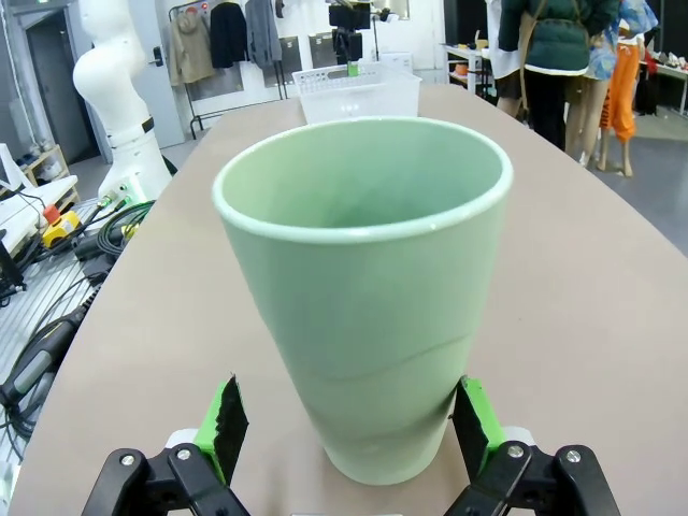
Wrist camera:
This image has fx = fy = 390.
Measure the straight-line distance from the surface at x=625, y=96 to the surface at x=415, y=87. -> Roughly 233 cm.
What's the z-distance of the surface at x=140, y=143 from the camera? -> Roughly 72 cm.
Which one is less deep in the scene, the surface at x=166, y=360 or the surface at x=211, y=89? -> The surface at x=166, y=360.
